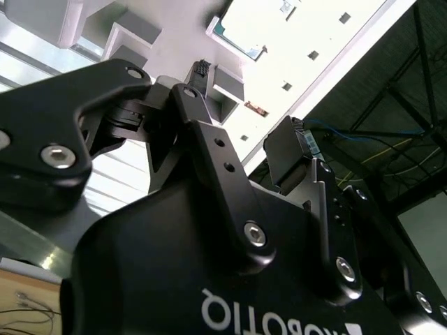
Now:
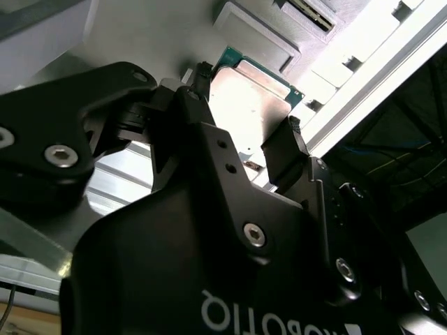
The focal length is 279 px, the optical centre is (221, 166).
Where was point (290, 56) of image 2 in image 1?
[294, 7]
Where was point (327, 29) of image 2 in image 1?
out of view
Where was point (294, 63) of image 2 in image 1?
[297, 12]
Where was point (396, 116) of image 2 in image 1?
[390, 106]
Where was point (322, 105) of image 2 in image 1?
[319, 55]
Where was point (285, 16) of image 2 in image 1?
out of view
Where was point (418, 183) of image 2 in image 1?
[411, 173]
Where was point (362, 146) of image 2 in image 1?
[358, 133]
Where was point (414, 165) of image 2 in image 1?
[407, 154]
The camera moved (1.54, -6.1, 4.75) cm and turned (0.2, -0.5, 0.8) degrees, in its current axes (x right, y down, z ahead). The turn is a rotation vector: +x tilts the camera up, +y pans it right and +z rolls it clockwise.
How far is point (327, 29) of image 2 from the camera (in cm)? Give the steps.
Same point in image 1: out of view, so can't triangulate
Estimated depth: about 15.6 cm
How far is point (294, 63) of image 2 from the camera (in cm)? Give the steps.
Same point in image 1: (297, 12)
Lens distortion: small
With the camera's turn undone = (297, 12) rotated by (-0.2, 0.5, -0.8) degrees = (297, 12)
Disparity in y = 12 - 63 = -51 px
Pixels from centre = 12 - 166 = -154 px
Depth = (focal length * move down - pixels from centre * move ahead) / disparity = (279 * (-6.1) - (-154) * 4.75) / (-51) = (-1701.9 - (-731.5)) / (-51) = -970.4 / (-51) = 19.0 cm
